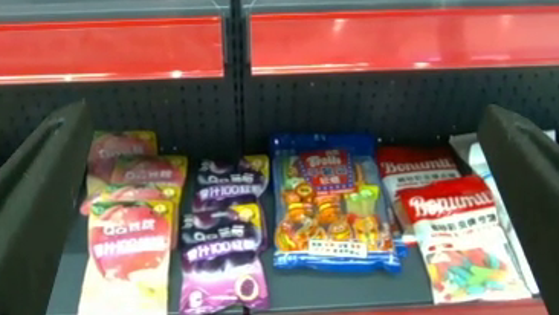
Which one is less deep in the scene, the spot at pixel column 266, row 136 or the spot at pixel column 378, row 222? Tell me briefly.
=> The spot at pixel column 378, row 222, it seems.
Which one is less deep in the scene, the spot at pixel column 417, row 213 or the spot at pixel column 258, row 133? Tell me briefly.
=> The spot at pixel column 417, row 213, it seems.
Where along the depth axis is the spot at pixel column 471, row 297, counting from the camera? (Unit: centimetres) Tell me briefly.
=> Depth: 62.6 cm.
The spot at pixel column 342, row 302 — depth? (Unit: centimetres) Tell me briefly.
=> 62.2 cm, roughly.
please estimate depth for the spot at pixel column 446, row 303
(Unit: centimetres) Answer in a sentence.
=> It's 62.4 cm away.
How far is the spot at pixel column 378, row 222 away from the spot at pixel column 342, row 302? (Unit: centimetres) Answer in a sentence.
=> I'd say 11.8 cm.
